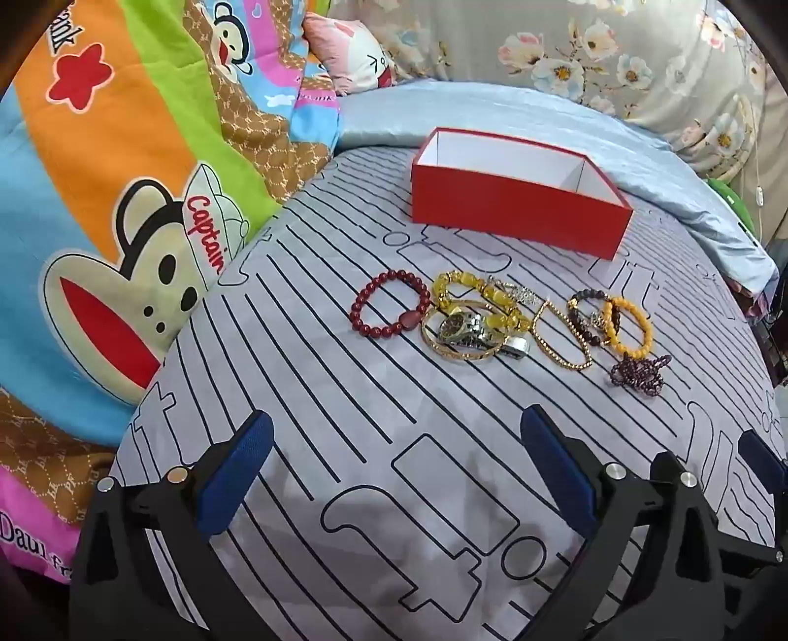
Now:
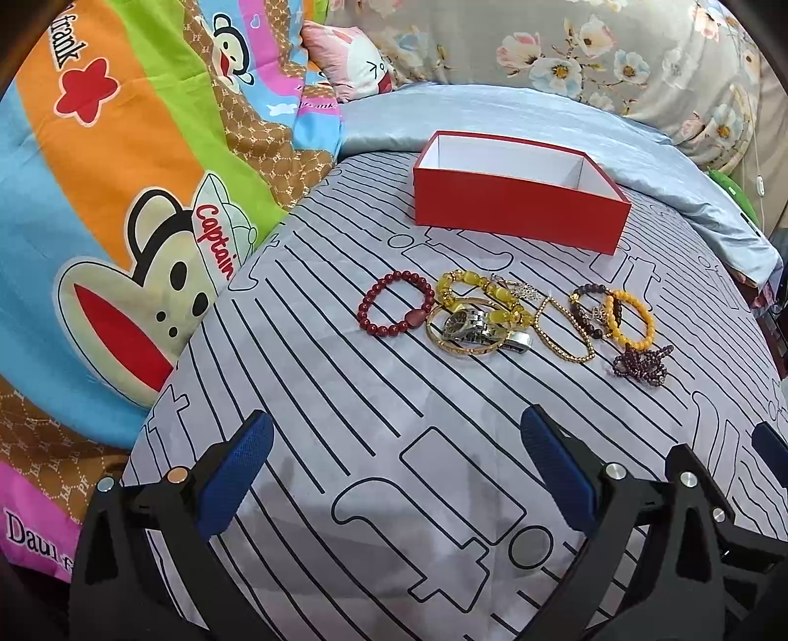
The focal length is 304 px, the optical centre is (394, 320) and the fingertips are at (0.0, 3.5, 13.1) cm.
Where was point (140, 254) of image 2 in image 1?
[128, 246]
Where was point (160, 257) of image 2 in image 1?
[148, 249]
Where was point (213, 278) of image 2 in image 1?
[202, 272]
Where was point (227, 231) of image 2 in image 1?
[218, 224]
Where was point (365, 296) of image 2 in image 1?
[358, 295]
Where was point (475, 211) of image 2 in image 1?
[473, 210]
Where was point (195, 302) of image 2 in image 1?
[184, 296]
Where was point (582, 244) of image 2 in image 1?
[581, 248]
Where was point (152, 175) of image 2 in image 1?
[143, 164]
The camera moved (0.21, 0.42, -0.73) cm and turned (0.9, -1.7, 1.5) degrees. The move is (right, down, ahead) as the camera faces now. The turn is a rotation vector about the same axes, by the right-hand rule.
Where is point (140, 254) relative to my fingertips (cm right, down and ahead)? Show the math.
In image 1: (128, 246)
Lens distortion: too large to triangulate
Estimated depth: about 17.5 cm
Right of the camera: about -20.3 cm
Down from the camera: about -5.3 cm
From the fingertips = (right, down, depth) - fingertips = (-20.3, -5.3, 17.5) - (0.0, 3.5, 13.1) = (-20.3, -8.8, 4.4) cm
Is that point where the fingertips would close? no
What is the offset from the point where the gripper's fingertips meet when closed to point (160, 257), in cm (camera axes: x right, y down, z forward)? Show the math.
In image 1: (148, 249)
Lens distortion: too large to triangulate
Estimated depth: about 19.6 cm
Right of the camera: about -19.8 cm
Down from the camera: about -5.3 cm
From the fingertips = (right, down, depth) - fingertips = (-19.8, -5.3, 19.6) - (0.0, 3.5, 13.1) = (-19.8, -8.8, 6.5) cm
Is that point where the fingertips would close? no
